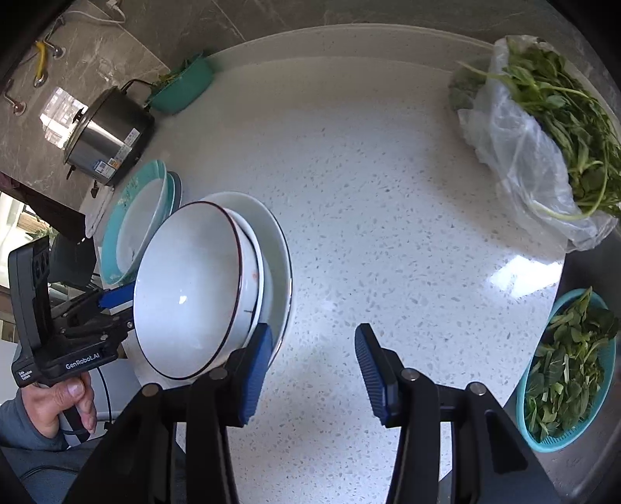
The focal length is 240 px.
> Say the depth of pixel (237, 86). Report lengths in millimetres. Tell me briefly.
In camera coordinates, pixel (237, 86) has a depth of 341 millimetres.
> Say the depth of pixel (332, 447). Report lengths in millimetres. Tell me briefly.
In camera coordinates, pixel (332, 447) has a depth of 142 millimetres.
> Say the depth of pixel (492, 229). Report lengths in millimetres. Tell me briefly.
In camera coordinates, pixel (492, 229) has a depth of 140 millimetres.
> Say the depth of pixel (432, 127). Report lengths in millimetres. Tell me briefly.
In camera coordinates, pixel (432, 127) has a depth of 178 millimetres.
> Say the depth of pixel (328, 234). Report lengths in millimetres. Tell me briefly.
In camera coordinates, pixel (328, 234) has a depth of 188 millimetres.
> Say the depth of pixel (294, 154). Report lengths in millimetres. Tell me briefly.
In camera coordinates, pixel (294, 154) has a depth of 226 millimetres.
